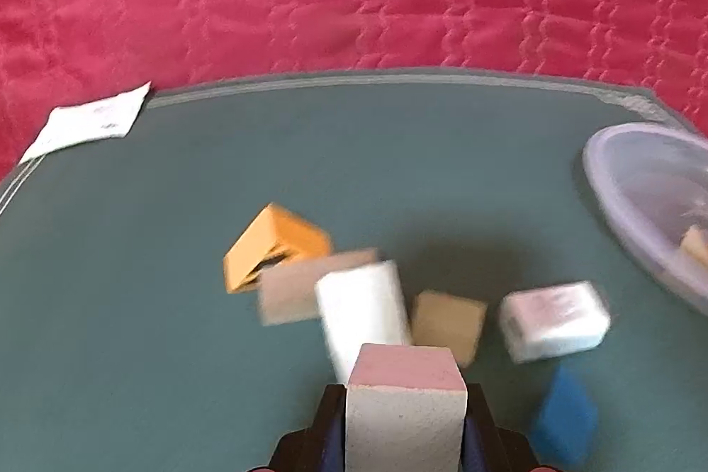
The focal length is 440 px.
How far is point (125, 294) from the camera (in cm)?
20.8
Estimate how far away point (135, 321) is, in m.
0.196
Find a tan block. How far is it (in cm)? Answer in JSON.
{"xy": [291, 291], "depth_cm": 19.8}
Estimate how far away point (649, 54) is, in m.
0.481
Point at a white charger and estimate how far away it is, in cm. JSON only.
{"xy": [554, 318], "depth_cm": 18.4}
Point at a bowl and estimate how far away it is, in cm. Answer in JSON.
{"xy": [617, 153], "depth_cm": 29.8}
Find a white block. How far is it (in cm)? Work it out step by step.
Pixel: (366, 318)
Edge pixels: (323, 331), (406, 312)
Apparent span = √((406 - 323)² + (331 - 312)²) = 85 px
Actual span ≈ 3.4 cm
Distance from the camera = focal length × actual span / apparent span = 440 × 3.4 / 85 = 17.6 cm
